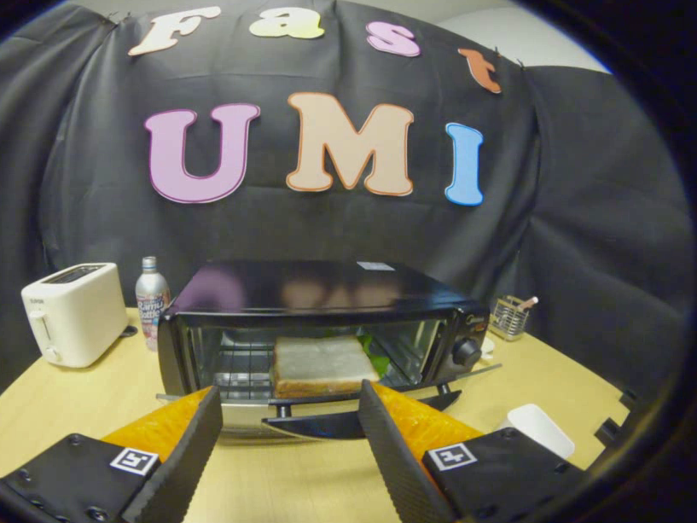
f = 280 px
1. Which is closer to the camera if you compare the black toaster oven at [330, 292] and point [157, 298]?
the black toaster oven at [330, 292]
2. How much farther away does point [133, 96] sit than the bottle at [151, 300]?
106 millimeters
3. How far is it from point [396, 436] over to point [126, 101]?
974 millimeters
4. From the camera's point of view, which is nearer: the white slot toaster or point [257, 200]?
the white slot toaster
